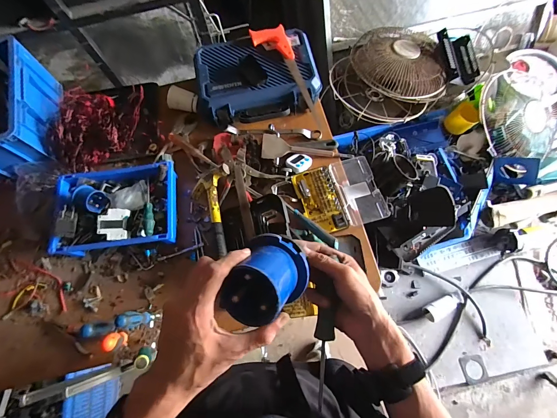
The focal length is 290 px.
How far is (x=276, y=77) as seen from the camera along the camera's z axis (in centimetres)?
80.3

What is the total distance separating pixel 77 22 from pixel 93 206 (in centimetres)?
54.4

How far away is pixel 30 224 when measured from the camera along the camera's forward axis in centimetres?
77.8

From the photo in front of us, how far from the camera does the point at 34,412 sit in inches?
37.89

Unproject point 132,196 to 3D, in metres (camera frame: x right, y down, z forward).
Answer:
(-0.385, -0.034, 0.757)

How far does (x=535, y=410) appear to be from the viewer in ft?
4.098

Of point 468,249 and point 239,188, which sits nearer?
point 239,188

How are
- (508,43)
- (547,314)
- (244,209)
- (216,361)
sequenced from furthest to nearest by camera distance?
1. (508,43)
2. (547,314)
3. (244,209)
4. (216,361)

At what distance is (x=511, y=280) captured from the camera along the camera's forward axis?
1449 millimetres

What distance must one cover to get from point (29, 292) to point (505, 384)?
1.818 metres

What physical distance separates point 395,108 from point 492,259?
91.8cm

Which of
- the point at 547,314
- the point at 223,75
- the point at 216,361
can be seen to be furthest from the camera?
the point at 547,314

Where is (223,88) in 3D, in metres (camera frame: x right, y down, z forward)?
(-0.156, -0.343, 0.814)

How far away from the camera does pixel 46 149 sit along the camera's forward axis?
2.696 feet

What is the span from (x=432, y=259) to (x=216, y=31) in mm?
1478

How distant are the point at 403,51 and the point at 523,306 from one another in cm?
134.9

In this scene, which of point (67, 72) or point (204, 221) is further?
point (67, 72)

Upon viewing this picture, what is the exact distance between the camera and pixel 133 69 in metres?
1.223

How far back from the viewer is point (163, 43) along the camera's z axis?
119.7 cm

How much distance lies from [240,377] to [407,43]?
56.60 inches

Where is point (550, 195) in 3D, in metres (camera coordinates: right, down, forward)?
(1.179, -0.058, 1.242)

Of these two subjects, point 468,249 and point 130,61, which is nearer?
point 130,61

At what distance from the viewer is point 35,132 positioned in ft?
2.553
